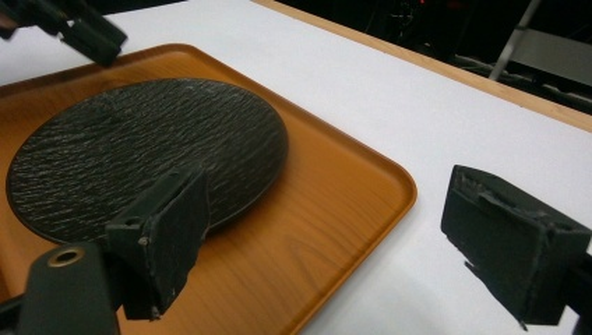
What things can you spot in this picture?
A tray, a round plate, gripper fingers and a table.
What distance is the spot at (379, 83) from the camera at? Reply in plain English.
As far as I can tell, the spot at (379, 83) is 40.2 centimetres from the camera.
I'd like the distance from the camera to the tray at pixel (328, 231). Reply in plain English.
Along the camera's viewing axis, the tray at pixel (328, 231) is 22.5 centimetres out.
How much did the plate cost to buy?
Can't tell from the photo.
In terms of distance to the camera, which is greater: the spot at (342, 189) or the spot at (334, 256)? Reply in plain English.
Of the spot at (342, 189) and the spot at (334, 256), the one with the larger depth is the spot at (342, 189).
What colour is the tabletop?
The tabletop is white.
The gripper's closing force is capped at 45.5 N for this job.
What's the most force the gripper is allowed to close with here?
45.5 N
